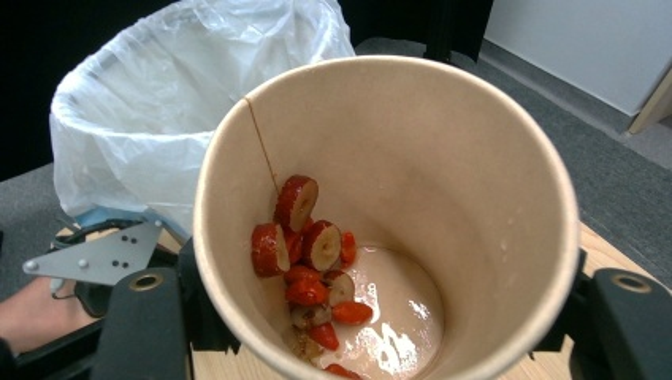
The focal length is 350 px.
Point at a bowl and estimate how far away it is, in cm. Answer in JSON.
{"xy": [433, 162], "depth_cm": 12.0}
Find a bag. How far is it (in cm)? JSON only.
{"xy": [146, 98], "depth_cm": 32.0}
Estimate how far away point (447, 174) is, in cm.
11.7
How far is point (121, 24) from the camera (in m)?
1.113
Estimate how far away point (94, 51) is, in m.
1.130
